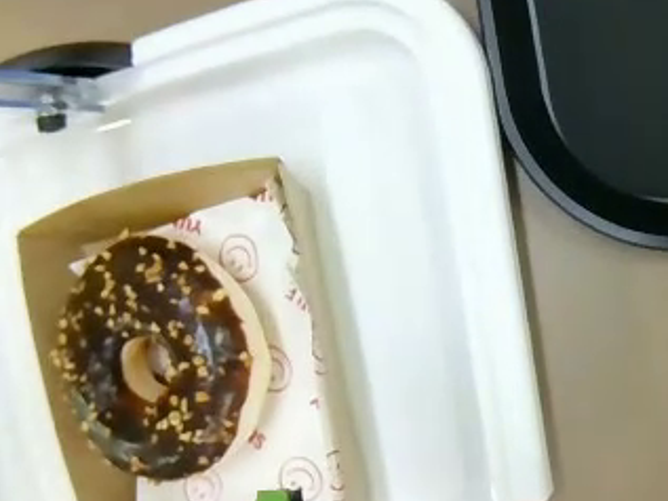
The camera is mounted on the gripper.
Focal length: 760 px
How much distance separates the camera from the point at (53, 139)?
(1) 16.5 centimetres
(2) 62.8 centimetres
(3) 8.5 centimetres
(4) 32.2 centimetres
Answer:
(4)
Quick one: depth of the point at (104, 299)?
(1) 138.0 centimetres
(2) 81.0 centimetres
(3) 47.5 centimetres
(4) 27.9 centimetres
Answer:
(4)
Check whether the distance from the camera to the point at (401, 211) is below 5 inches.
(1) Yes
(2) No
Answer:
(2)
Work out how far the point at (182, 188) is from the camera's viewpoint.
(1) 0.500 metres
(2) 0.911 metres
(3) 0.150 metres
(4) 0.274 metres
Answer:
(4)
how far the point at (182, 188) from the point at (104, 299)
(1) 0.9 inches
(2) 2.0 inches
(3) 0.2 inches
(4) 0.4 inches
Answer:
(2)
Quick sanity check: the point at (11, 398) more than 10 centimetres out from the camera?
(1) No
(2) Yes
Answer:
(2)
